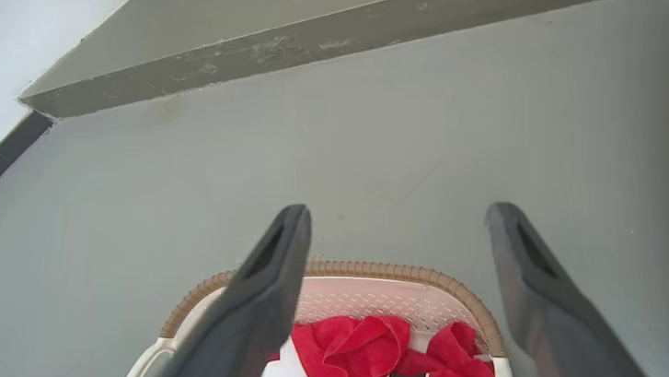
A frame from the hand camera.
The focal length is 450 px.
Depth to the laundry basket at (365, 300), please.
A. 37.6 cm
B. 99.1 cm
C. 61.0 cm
A

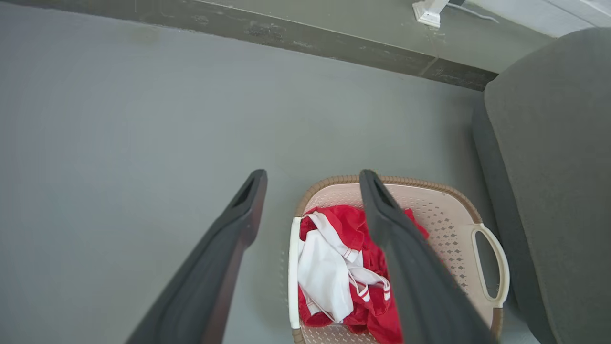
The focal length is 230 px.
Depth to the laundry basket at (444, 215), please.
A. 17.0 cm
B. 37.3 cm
B

